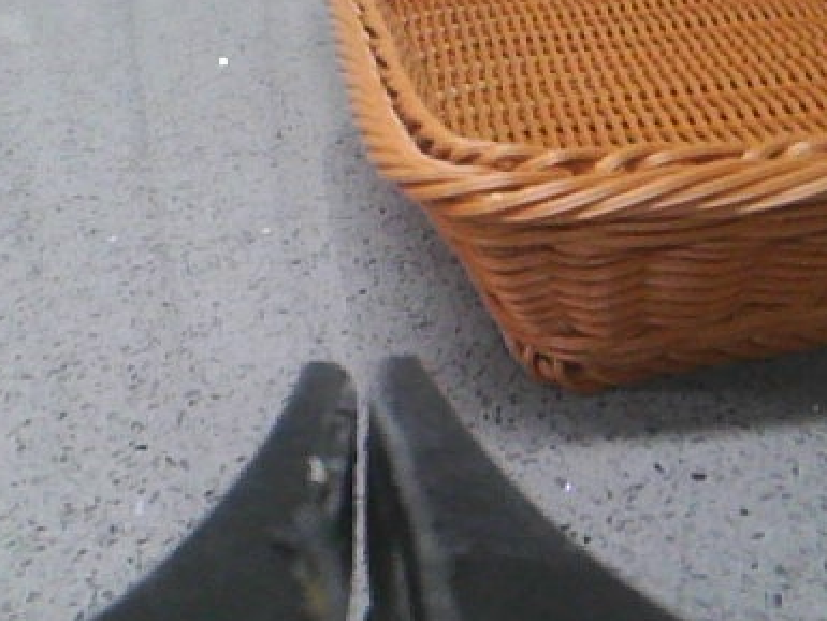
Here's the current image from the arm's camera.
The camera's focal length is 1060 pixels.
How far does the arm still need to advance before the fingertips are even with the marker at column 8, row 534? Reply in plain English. There isn't a marker in this view.
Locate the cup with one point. The camera can't see the cup from here.
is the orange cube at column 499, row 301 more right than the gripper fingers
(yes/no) This photo doesn't show any orange cube.
